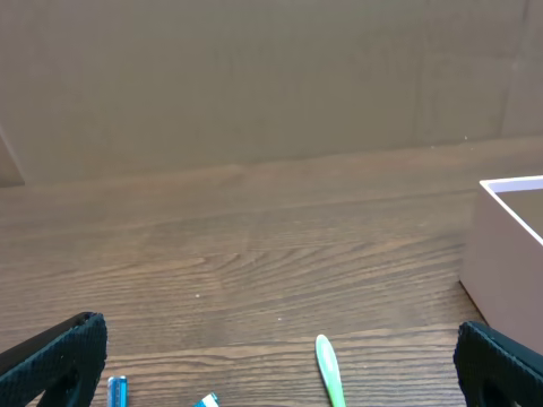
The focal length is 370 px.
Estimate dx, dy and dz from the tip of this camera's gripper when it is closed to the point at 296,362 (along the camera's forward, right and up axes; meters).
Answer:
(0.185, 0.019, -0.088)

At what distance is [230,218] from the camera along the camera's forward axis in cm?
47.5

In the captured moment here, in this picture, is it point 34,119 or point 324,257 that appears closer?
point 324,257

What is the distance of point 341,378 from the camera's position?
0.264 m

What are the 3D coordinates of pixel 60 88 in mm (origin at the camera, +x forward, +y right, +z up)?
(557, -317, 173)

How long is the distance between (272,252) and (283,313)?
0.090m

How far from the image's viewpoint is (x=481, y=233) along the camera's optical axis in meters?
0.287

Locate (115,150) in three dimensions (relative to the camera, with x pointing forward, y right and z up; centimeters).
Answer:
(61.0, -25.6, 8.7)

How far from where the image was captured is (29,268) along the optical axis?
424 mm

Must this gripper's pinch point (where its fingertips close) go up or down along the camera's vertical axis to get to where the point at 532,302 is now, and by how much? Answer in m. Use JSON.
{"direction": "down", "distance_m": 0.029}

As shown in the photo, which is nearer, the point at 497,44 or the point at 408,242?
the point at 408,242

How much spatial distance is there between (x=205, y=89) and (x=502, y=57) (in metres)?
0.454

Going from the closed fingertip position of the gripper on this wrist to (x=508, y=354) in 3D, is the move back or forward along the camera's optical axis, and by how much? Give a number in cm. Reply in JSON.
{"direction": "back", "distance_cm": 2.2}

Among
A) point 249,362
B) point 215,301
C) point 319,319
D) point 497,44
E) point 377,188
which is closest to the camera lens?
point 249,362

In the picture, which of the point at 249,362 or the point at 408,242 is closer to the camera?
the point at 249,362

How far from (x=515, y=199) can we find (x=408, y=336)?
139 mm

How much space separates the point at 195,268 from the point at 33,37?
0.415 m

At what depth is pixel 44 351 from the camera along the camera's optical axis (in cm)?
7.3

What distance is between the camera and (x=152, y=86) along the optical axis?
557 millimetres

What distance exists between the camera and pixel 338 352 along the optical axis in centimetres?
28.5

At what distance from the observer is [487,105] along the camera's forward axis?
58.1 centimetres

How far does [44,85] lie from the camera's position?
0.554m

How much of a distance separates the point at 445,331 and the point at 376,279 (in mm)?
77

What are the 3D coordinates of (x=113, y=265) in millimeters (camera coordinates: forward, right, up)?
(413, -176, -69)

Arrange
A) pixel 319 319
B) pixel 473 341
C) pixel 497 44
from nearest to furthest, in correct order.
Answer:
pixel 473 341
pixel 319 319
pixel 497 44

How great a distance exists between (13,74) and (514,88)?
0.765m

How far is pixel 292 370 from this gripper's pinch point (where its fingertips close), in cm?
20.3
